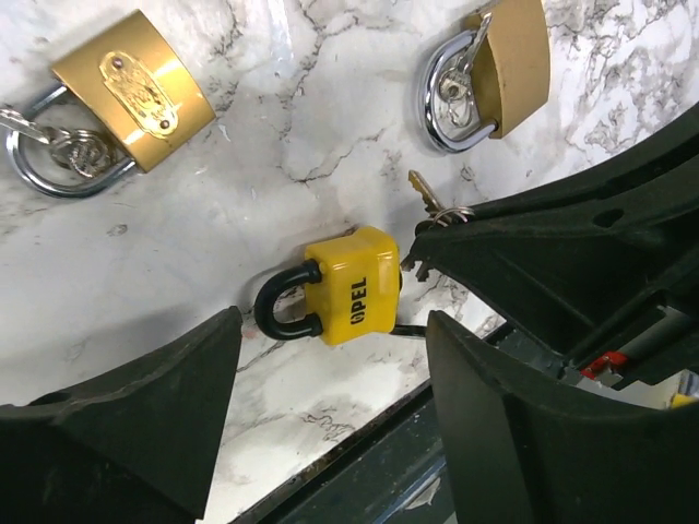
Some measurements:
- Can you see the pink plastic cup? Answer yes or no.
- No
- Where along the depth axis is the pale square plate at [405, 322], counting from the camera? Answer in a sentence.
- I'd need a view that shows the pale square plate, and this one doesn't.
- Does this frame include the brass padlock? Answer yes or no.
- Yes
